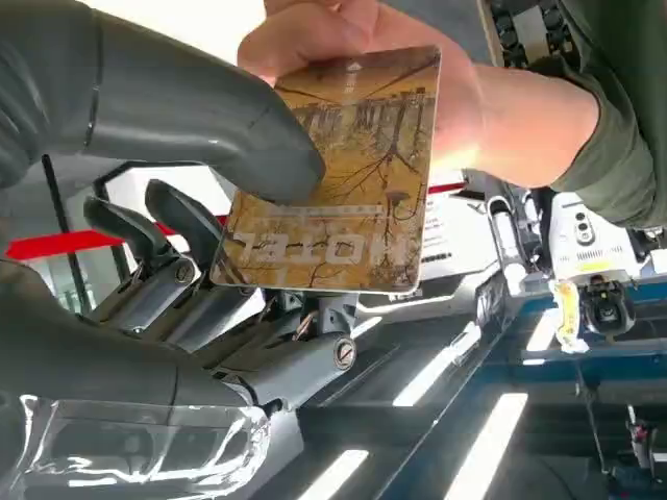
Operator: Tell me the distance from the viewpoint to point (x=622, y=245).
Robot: 167.6 centimetres
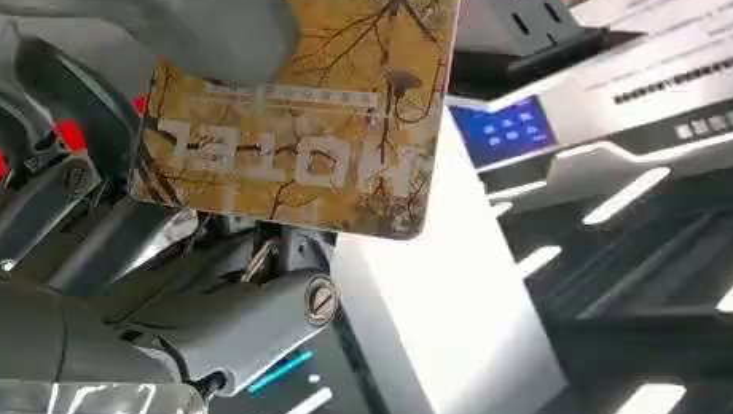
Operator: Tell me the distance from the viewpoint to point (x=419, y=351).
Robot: 364.5 centimetres
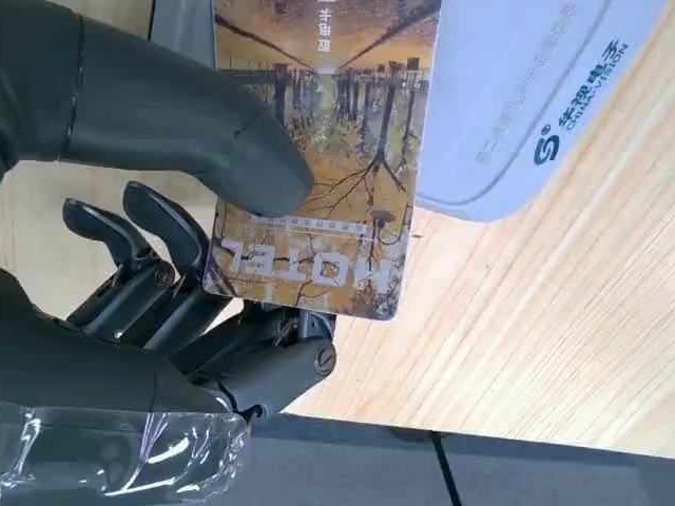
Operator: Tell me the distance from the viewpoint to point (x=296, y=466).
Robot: 162.7 centimetres
